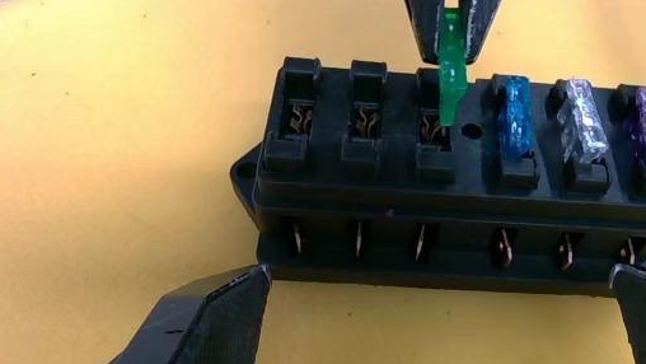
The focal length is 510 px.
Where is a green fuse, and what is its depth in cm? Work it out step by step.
Pixel: (453, 61)
Edges: (450, 8), (454, 122)
Span in the image = sqrt((454 - 450)**2 + (122 - 8)**2) = 114 px
Physical span ~ 2.2 cm
Depth = focal length * physical span / span in the image = 510 * 2.2 / 114 = 9.8 cm
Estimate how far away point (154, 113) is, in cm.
14.6
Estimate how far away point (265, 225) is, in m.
0.109
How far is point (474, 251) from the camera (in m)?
0.117
